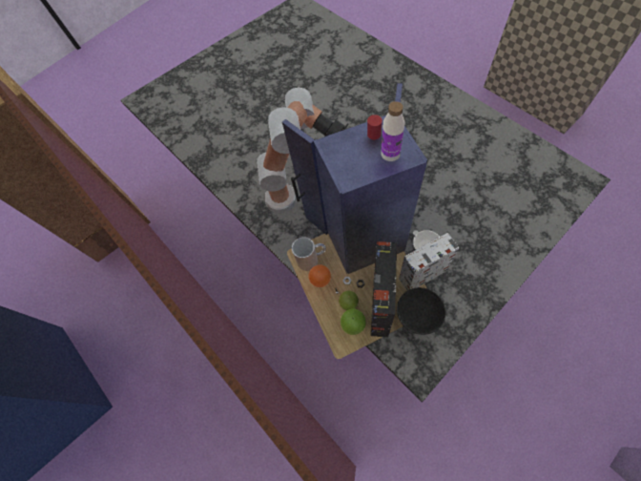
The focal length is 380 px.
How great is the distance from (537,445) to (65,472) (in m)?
2.212

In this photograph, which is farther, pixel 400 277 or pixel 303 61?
pixel 303 61

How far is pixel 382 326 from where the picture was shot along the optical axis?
110.8cm

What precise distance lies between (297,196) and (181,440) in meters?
1.413

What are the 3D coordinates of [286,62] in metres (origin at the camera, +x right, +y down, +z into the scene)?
(-0.162, -0.866, 1.857)

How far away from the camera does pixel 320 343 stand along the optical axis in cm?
202.4

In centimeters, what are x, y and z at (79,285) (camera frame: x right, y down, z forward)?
(-139.7, 26.2, 231.3)

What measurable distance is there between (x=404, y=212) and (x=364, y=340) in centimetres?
43.9

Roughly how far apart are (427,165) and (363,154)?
67.4 centimetres

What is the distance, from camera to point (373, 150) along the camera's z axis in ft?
3.058

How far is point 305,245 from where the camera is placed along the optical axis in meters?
1.341

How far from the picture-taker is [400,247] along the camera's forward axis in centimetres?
130.8

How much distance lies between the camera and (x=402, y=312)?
1236mm

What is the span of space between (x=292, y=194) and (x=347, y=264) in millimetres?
385

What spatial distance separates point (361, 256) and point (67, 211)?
162.8 centimetres

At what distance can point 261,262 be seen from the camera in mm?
2267

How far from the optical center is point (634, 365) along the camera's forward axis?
181.7 cm

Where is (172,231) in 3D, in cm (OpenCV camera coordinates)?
(-91.4, -5.8, 242.2)

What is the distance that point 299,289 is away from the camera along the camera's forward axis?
2170 millimetres
